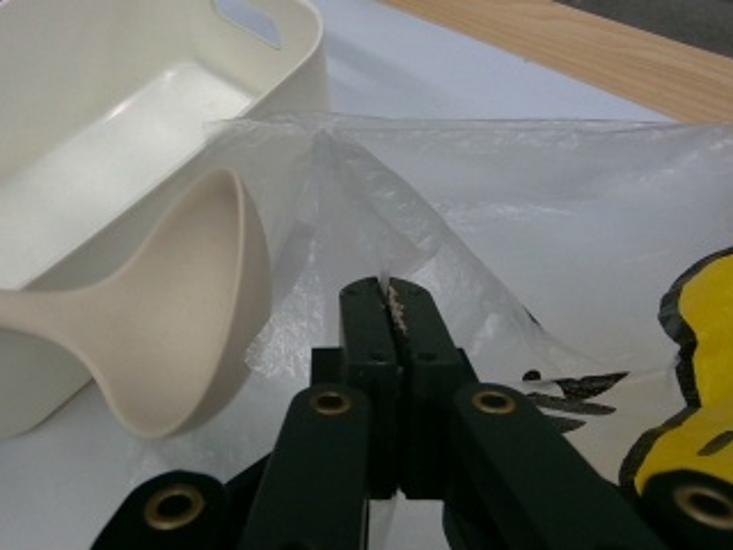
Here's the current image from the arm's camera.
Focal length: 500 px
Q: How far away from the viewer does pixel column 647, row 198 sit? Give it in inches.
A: 10.6 inches.
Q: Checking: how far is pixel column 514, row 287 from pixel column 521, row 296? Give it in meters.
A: 0.006 meters.
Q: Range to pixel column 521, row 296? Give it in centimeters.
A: 26.0 centimeters.
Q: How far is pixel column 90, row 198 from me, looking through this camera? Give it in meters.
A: 0.322 meters.
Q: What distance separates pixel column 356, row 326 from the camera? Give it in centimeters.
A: 8.8 centimeters.
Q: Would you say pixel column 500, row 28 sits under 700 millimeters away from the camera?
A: Yes.
